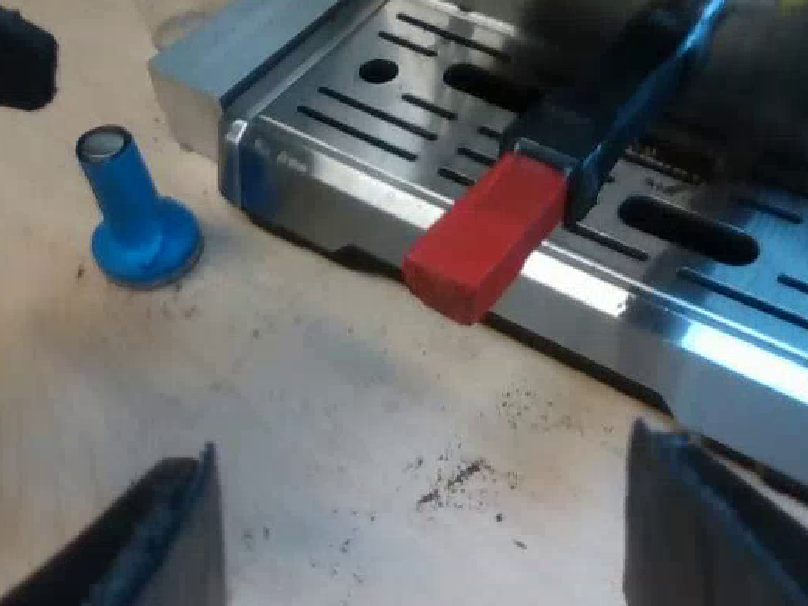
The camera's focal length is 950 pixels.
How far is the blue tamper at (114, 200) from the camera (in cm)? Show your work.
True size ~ 7.3 cm
Edge pixels: (76, 151), (176, 278)
Size in the image = sqrt((176 - 76)**2 + (278 - 151)**2) = 162 px
Depth = focal length * true size / size in the image = 950 * 7.3 / 162 = 42.8 cm
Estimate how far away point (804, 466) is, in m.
0.34
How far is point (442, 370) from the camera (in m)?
0.41
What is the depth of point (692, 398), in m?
0.36
